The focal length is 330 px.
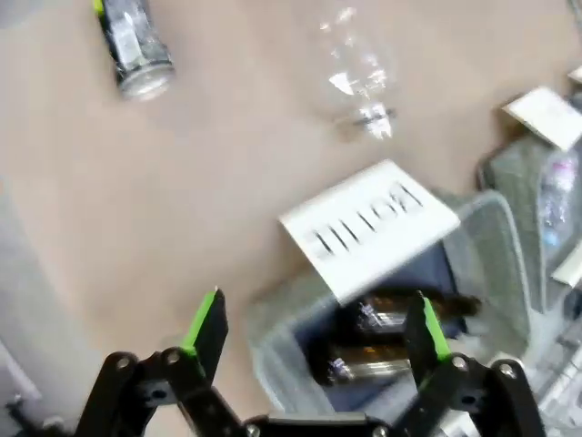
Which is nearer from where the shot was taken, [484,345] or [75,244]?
[75,244]

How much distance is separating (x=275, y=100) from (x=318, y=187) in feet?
0.309

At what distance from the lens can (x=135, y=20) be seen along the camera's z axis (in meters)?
0.210

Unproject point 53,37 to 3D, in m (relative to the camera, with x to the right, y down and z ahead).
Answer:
(-0.230, -0.179, 0.222)

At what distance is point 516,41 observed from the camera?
0.406 m

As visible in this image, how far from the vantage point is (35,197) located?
9.44 inches

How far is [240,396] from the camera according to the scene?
31.9 centimetres

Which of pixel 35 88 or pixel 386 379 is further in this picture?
pixel 386 379

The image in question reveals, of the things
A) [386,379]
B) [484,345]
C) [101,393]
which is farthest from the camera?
[484,345]

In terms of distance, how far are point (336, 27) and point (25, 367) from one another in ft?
1.639

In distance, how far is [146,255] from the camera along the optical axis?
0.279 m

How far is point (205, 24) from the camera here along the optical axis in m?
0.269

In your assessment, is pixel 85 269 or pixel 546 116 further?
pixel 546 116

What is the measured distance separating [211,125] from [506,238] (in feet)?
1.047

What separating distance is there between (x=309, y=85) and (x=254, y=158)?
0.094 meters

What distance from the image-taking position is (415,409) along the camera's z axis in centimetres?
7.7

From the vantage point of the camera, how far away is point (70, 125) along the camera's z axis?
0.243 metres

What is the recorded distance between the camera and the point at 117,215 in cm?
26.7

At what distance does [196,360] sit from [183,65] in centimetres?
26.3

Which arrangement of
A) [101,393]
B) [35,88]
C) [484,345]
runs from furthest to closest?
[484,345]
[35,88]
[101,393]

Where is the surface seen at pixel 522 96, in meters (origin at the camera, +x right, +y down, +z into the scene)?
(0.375, -0.205, 0.414)

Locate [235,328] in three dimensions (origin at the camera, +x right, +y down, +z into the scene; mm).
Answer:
(-54, 103, 312)

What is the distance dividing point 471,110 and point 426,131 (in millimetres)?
96
